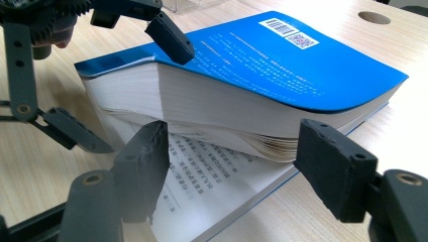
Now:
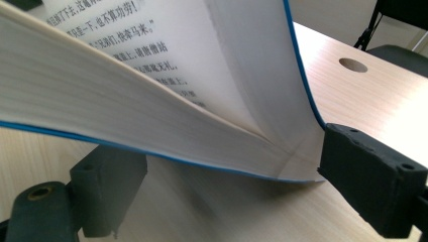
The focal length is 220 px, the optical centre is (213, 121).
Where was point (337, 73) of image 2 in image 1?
[358, 26]
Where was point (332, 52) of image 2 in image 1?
[351, 7]
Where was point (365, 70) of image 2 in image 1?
[388, 21]
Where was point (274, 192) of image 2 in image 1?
hidden
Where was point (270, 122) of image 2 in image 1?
moved
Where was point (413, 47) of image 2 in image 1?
out of view
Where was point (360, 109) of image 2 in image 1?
[384, 59]
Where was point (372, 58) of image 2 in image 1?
[397, 11]
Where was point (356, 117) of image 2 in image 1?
hidden
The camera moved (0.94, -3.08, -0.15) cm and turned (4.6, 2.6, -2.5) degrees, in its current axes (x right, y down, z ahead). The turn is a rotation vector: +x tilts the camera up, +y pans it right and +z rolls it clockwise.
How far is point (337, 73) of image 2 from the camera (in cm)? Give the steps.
In image 1: (358, 26)
Lens distortion: small
Without the rotation = (358, 26) rotated by (-4.6, -2.6, 2.5) degrees = (344, 54)
Parallax in y = 54 - 73 = -19 px
Pixels from centre = 54 - 121 = -67 px
Depth = (focal length * move down - pixels from centre * move ahead) / parallax = (220 * (-3.08) - (-67) * (-0.15)) / (-19) = (-677.6 - 10.05) / (-19) = -687.65 / (-19) = 36.2 cm
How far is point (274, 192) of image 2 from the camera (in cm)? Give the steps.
In image 1: hidden, so can't triangulate
Estimated depth ~ 19.1 cm
